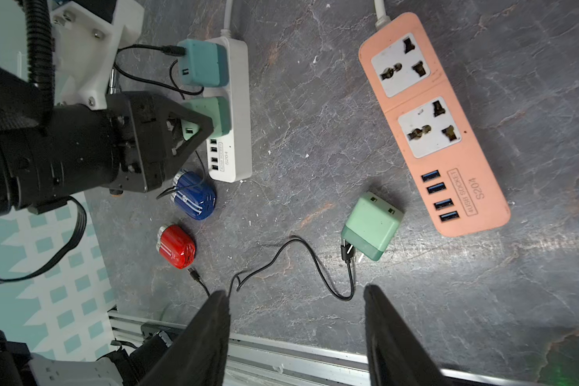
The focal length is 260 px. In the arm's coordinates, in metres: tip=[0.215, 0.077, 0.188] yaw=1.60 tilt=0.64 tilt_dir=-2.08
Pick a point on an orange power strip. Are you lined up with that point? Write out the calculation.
Orange power strip: at (444, 157)
Going straight down, the gripper lands at: (400, 195)
Gap right in the image ≈ 0.034 m
Gap up in the image ≈ 0.040 m
Image right, in the arm's axes = (cos(yaw), sin(yaw)) = (cos(1.60), sin(1.60)) = (-0.029, 1.000)
Image up, in the arm's axes = (-sin(yaw), cos(yaw)) = (-1.000, -0.029)
Move = gap right * image right + gap up * image up = 0.034 * (-0.029, 1.000) + 0.040 * (-1.000, -0.029) = (-0.041, 0.033) m
New position = tip + move = (0.215, 0.077) + (-0.041, 0.033) = (0.174, 0.110) m
Length of the move = sqrt((-0.041)^2 + 0.033^2) = 0.053 m
Lined up (within 0.02 m)? 0.053 >= 0.02, so no
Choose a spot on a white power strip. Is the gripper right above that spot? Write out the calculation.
White power strip: at (230, 149)
Going straight down, the gripper lands at: (400, 195)
Gap right in the image ≈ -0.197 m
Gap up in the image ≈ 0.031 m
Image right, in the arm's axes = (cos(yaw), sin(yaw)) = (cos(1.60), sin(1.60)) = (-0.029, 1.000)
Image up, in the arm's axes = (-sin(yaw), cos(yaw)) = (-1.000, -0.029)
Move = gap right * image right + gap up * image up = -0.197 * (-0.029, 1.000) + 0.031 * (-1.000, -0.029) = (-0.025, -0.198) m
New position = tip + move = (0.215, 0.077) + (-0.025, -0.198) = (0.190, -0.121) m
Length of the move = sqrt((-0.025)^2 + (-0.198)^2) = 0.200 m
Lined up (within 0.02 m)? 0.200 >= 0.02, so no
